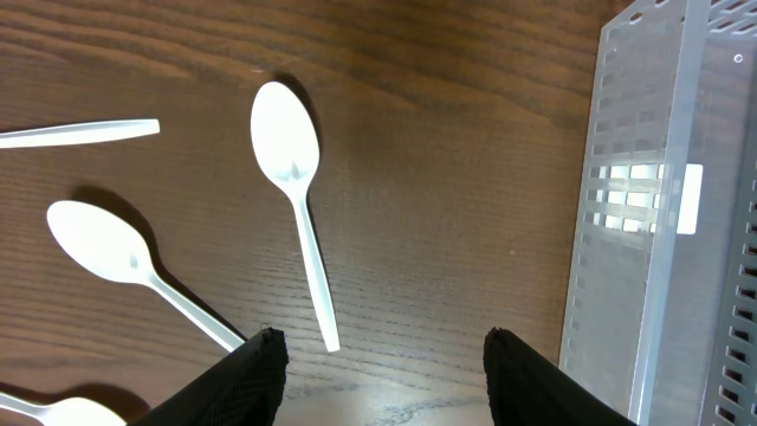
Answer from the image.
Tell me: does a rightward step of the gripper take it toward the container at (653, 337)? (yes/no)
Answer:
yes
The handle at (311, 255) doesn't move. Which direction in the frame, up or down, does the container at (653, 337) have to travel to reach it?
Answer:
up
I'm trying to figure out the layout here. Is the container at (653, 337) on the left or the right of the handle in the photo?
Answer:
right
quick depth q: does the handle need to go farther from the cam or closer to the cam to get to the container at (653, 337)?
Answer:
closer
